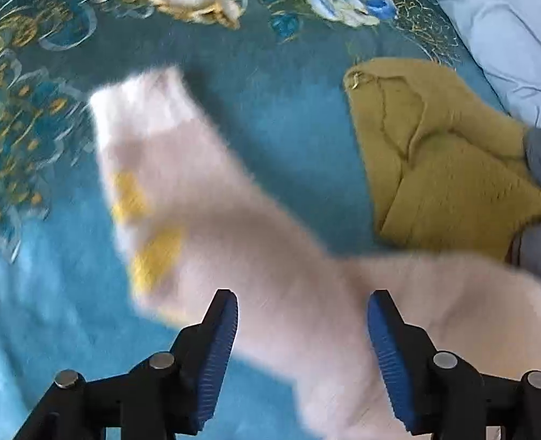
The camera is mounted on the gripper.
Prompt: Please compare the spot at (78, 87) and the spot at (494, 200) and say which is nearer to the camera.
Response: the spot at (78, 87)

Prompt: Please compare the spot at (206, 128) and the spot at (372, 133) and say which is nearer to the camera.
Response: the spot at (206, 128)

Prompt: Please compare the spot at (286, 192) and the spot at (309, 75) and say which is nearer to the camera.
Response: the spot at (286, 192)

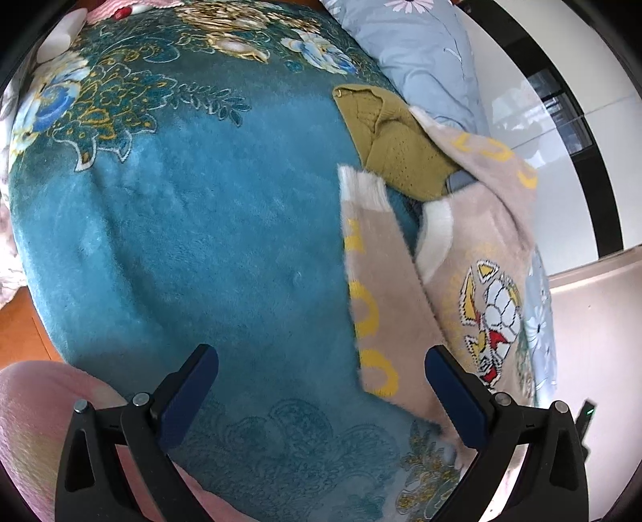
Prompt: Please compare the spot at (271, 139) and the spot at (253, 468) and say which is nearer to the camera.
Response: the spot at (253, 468)

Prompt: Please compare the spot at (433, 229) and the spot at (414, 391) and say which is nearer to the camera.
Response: the spot at (414, 391)

